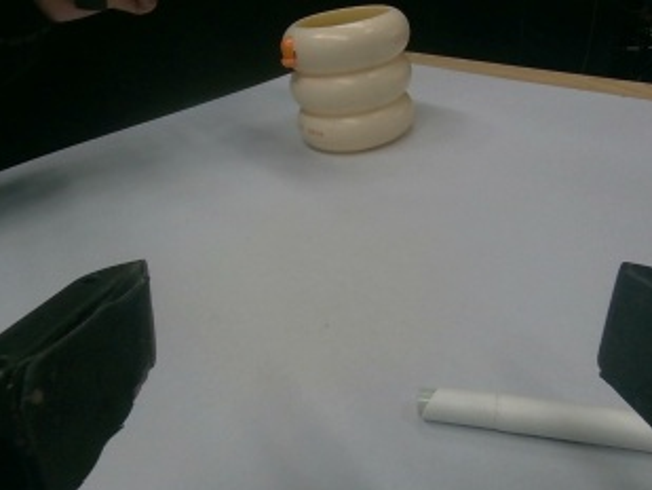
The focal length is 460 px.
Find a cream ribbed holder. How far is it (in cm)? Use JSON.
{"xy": [342, 45], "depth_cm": 33.3}
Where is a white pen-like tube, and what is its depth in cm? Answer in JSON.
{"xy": [513, 415], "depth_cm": 16.2}
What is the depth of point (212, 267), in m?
0.284
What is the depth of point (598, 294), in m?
0.214
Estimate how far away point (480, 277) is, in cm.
23.7
